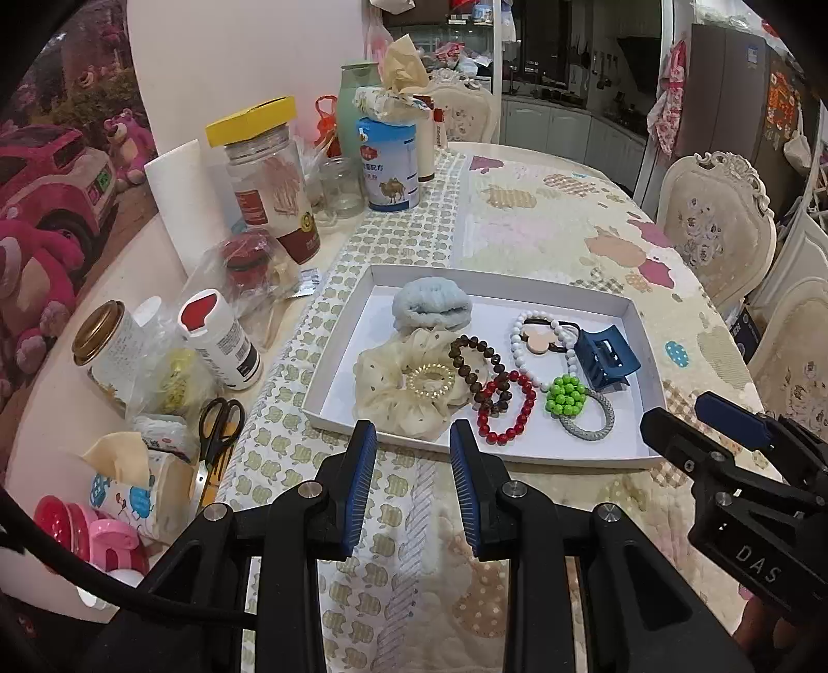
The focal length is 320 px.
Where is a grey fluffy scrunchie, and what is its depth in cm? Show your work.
Location: (424, 302)
Edges: (391, 307), (470, 301)
Size in pixels = √((470 - 391)² + (307 - 301)²) = 79 px
Physical size ≈ 8.5 cm
Distance = focal length × physical size / size in pixels = 320 × 8.5 / 79 = 34.4 cm
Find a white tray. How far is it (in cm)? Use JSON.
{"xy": [366, 321], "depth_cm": 36.6}
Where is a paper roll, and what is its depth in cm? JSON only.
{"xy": [179, 180], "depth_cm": 26.9}
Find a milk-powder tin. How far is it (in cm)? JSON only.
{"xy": [386, 148], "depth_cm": 44.4}
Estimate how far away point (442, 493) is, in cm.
24.2
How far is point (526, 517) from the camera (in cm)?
6.7
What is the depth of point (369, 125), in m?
0.413
